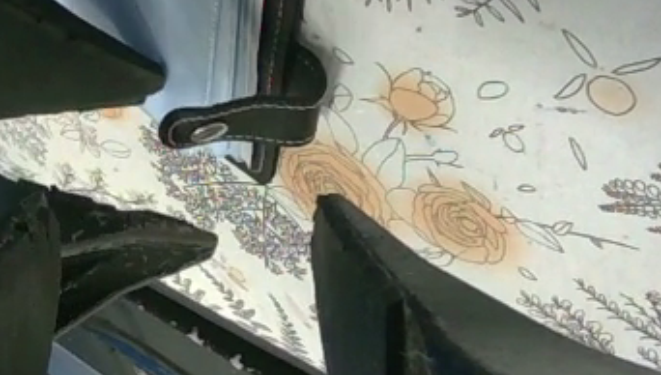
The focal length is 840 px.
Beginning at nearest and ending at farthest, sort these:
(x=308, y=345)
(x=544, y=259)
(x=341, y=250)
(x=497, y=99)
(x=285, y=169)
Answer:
(x=341, y=250)
(x=497, y=99)
(x=544, y=259)
(x=285, y=169)
(x=308, y=345)

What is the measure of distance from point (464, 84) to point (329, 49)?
37 mm

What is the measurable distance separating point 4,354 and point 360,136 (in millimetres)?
138

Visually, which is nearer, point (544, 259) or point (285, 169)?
point (544, 259)

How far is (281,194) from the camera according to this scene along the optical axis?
0.271 metres

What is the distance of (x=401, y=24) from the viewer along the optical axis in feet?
0.629

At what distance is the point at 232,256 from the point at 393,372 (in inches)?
9.02

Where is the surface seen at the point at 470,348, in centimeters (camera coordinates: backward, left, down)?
(-8.4, -1.3, 1.5)

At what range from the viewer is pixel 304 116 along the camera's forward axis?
21.7 cm

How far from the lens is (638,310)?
210 millimetres

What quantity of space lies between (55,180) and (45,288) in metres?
0.275

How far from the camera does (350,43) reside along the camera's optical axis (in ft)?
0.675

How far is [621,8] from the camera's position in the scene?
0.520ft

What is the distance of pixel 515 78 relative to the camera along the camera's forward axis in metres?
0.183

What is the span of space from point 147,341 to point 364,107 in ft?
0.919

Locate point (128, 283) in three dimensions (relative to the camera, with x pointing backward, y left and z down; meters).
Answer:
(-0.220, 0.054, 0.025)

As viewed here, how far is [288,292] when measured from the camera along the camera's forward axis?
1.022ft

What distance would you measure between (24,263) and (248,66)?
0.379 ft

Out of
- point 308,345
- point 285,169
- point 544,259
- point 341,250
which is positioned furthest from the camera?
point 308,345

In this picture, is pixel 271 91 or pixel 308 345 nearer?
pixel 271 91

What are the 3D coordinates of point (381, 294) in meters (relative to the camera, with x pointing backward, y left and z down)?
(-0.101, -0.005, 0.012)

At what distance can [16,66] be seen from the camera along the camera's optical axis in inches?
8.62

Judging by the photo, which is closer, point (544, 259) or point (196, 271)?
point (544, 259)
